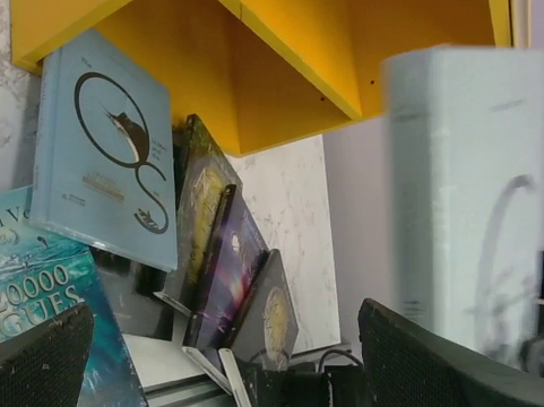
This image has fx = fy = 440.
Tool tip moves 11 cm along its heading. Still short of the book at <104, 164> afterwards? yep
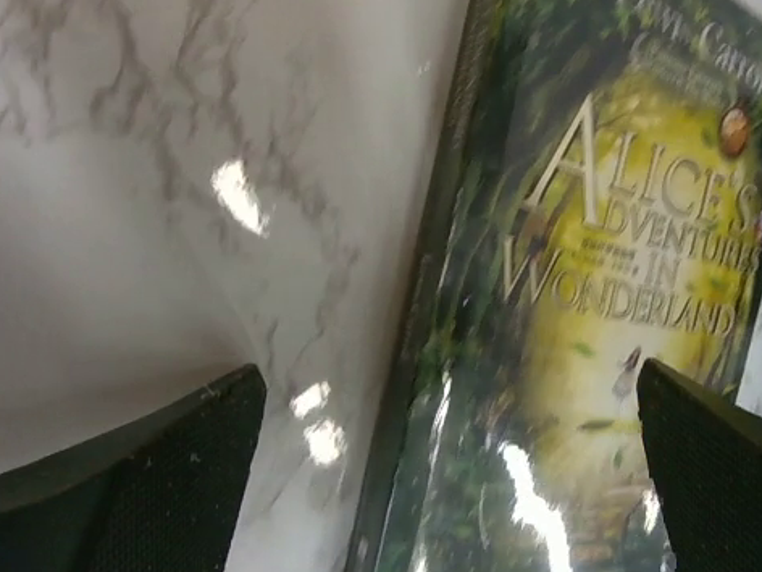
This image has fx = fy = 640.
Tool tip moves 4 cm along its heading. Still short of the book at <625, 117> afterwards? yep
